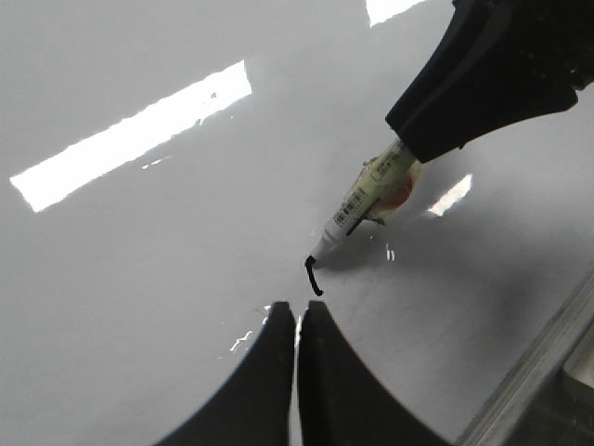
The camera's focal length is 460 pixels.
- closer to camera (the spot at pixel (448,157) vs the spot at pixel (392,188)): The spot at pixel (392,188).
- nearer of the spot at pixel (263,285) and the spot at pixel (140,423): The spot at pixel (140,423).
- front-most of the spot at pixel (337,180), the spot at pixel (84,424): The spot at pixel (84,424).
